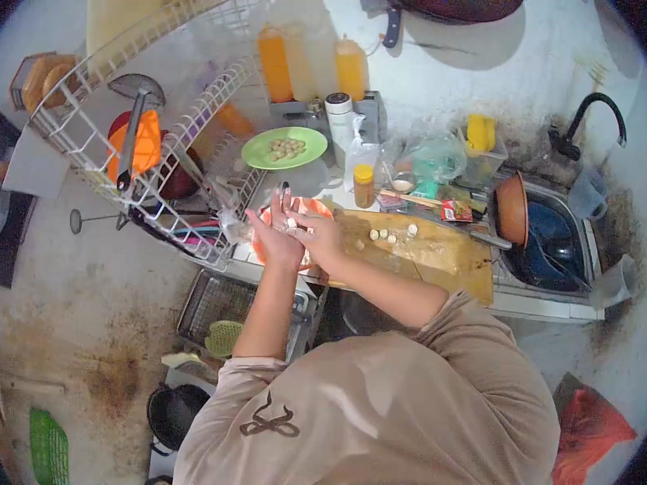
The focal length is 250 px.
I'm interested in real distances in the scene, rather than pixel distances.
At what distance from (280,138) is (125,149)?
399 millimetres

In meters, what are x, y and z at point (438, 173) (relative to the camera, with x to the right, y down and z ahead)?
(0.276, -0.164, 0.532)

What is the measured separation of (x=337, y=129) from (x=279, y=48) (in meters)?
0.265

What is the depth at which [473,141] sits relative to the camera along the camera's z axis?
50.8cm

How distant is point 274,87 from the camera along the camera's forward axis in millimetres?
570

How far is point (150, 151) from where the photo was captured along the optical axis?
0.317 m

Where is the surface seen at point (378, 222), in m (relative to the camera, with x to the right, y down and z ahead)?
(0.131, -0.048, 0.579)

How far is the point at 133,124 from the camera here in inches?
11.26

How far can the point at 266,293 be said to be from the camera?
1.254 ft

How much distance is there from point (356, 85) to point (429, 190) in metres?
0.333

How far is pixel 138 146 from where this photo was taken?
31.7cm

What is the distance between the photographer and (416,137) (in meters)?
0.556

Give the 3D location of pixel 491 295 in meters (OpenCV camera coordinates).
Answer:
(0.379, 0.115, 0.457)

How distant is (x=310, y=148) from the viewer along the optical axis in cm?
55.1

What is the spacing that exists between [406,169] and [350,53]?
340 millimetres

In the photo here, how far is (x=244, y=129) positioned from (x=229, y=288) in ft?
1.876

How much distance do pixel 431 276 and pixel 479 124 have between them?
1.294 feet

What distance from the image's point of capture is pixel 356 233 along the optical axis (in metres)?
0.564
